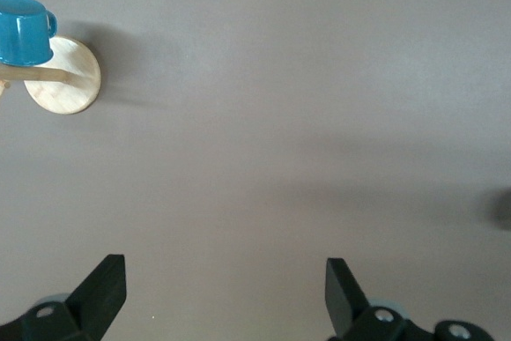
in-hand camera vertical offset from the gripper axis to the cup located at column 22, row 27 (mm; use signs: + is up): 192
the cup located at column 22, row 27 depth value (mm): 431
the cup located at column 22, row 27 offset left or right of the gripper (mm; use signs: + is right): -277
